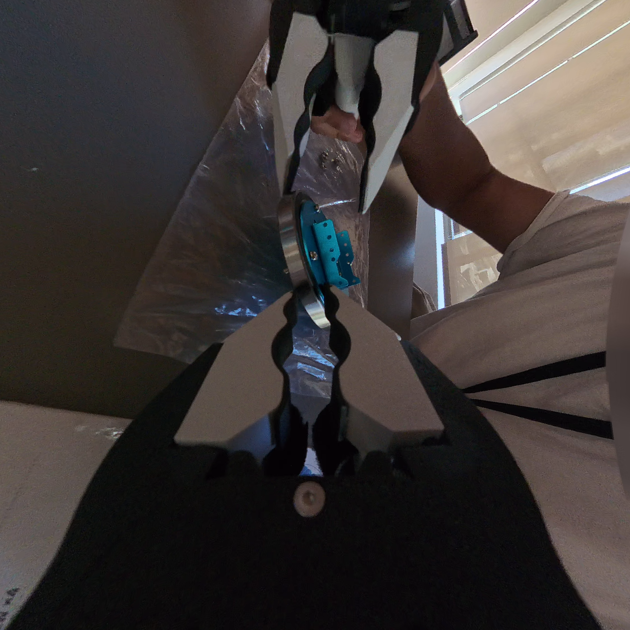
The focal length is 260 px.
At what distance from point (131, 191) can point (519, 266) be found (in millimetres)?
437

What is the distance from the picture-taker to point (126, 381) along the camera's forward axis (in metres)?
0.103

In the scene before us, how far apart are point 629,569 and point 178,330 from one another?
1.084ft

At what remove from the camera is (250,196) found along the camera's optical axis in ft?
0.582

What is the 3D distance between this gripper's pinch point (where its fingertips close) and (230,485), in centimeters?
11.3

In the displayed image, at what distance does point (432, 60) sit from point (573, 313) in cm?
27.7

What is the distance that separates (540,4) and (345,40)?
583.3 centimetres

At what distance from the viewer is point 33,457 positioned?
0.264 feet

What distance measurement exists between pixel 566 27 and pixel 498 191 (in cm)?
524.5

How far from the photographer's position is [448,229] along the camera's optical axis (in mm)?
2888

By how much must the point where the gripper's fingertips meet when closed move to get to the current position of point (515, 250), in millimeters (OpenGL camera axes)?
(277, 75, -212)

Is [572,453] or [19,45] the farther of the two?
[572,453]

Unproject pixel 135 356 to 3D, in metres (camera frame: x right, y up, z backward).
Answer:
(-0.073, -0.017, -0.107)

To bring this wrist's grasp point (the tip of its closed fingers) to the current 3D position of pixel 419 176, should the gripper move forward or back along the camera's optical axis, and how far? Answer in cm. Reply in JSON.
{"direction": "forward", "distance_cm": 21.2}

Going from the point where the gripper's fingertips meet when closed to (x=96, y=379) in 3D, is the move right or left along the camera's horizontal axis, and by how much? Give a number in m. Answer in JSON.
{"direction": "left", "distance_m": 0.079}

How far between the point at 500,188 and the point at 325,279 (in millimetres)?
351

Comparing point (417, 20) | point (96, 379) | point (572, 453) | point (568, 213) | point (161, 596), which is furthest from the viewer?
point (568, 213)

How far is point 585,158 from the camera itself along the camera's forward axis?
2275mm

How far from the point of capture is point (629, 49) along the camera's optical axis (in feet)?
8.183

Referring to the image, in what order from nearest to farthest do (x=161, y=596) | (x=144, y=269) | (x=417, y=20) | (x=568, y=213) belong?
(x=161, y=596)
(x=144, y=269)
(x=417, y=20)
(x=568, y=213)

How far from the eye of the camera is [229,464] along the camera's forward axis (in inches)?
2.38

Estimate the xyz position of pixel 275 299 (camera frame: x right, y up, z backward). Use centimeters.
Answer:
(-2.6, 1.0, -17.2)

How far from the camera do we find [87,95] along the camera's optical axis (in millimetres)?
117

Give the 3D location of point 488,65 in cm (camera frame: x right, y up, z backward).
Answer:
(249.9, 359.7, -380.9)

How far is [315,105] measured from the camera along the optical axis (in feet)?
0.670

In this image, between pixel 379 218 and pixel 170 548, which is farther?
pixel 379 218

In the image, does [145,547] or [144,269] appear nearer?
[145,547]
